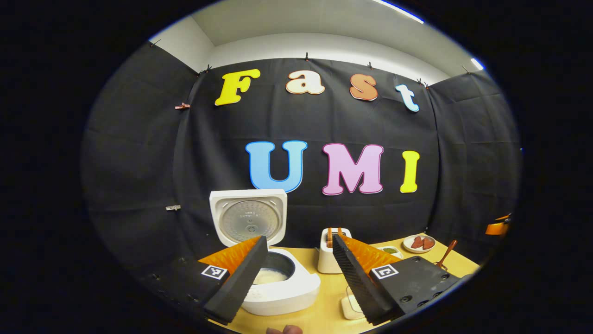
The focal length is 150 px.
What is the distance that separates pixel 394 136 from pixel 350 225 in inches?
25.34

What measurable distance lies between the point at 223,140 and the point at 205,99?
0.398 m

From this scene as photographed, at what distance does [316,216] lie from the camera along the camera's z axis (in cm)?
75.7

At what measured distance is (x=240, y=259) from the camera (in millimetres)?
92

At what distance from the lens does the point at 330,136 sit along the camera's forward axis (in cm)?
75.6

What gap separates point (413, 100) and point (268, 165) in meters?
1.140

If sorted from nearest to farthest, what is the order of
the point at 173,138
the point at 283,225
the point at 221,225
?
the point at 221,225 → the point at 283,225 → the point at 173,138

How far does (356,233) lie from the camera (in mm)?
732

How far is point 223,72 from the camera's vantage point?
75.6 cm

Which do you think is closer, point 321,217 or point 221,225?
point 221,225

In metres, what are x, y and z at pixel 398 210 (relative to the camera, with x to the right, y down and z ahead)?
(0.621, 0.290, 0.724)

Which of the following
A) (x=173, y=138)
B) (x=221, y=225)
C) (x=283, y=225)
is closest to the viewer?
(x=221, y=225)

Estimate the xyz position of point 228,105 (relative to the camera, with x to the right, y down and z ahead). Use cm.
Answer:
(-41.8, -43.5, 75.5)

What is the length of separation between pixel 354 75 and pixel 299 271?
3.898 ft

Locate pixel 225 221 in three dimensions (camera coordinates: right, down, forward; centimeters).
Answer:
(-22.3, 18.5, 39.8)

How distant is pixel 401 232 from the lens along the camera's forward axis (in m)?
0.718

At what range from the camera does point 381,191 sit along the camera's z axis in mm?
731

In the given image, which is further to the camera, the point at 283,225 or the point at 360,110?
the point at 360,110

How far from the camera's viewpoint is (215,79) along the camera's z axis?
2.475ft

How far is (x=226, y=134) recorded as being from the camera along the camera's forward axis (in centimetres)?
75.4

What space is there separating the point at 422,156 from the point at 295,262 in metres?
1.007

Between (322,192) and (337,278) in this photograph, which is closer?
(337,278)

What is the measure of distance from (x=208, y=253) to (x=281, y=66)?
1511 mm
